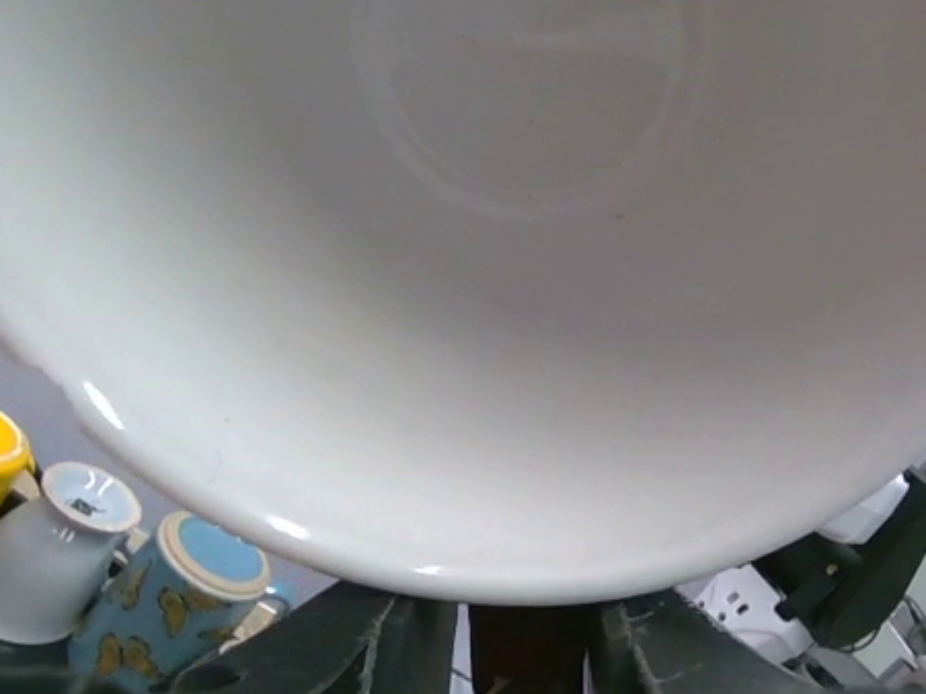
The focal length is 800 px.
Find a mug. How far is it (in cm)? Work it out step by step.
Pixel: (25, 586)
Edge pixels: (6, 514), (91, 597)
Span in the image = sqrt((91 - 6)^2 + (597 - 514)^2) = 119 px
Real span ≈ 7.6 cm
Depth = focal length * real span / span in the image = 800 * 7.6 / 119 = 51.1 cm
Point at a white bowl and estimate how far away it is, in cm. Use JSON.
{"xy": [518, 245], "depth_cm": 13.5}
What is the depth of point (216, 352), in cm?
10.6
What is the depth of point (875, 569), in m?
0.46
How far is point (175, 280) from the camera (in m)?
0.11
